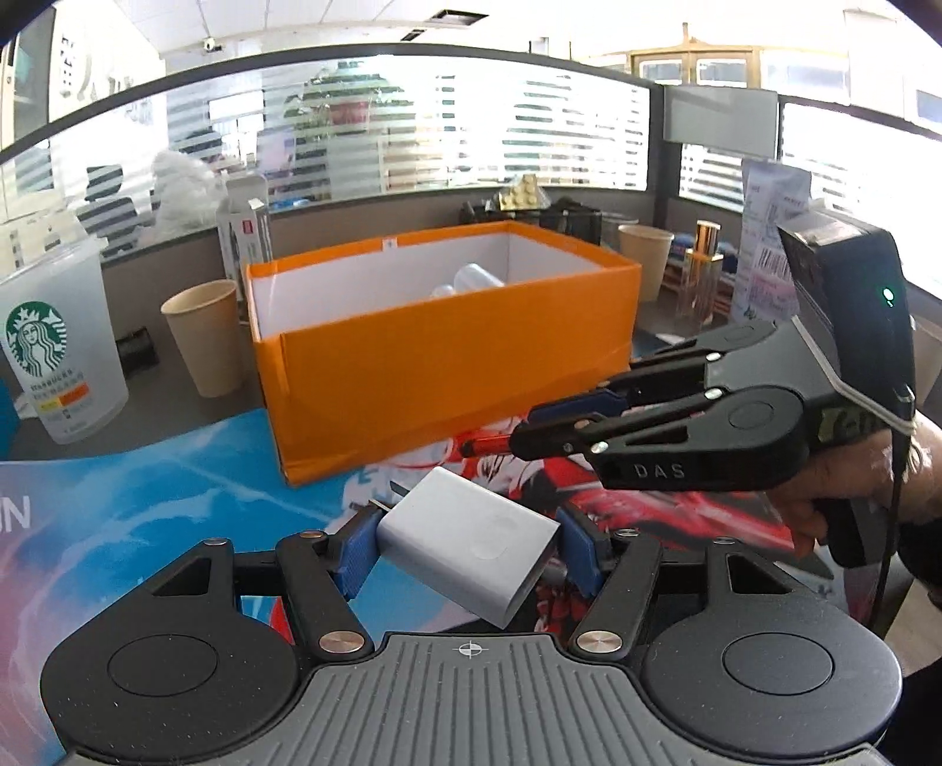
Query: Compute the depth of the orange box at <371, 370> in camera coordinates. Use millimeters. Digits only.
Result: 247
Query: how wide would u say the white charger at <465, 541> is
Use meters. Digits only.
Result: 0.036
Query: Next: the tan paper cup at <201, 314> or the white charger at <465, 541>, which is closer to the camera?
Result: white charger
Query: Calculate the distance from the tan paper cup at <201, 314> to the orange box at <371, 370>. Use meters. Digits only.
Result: 0.189
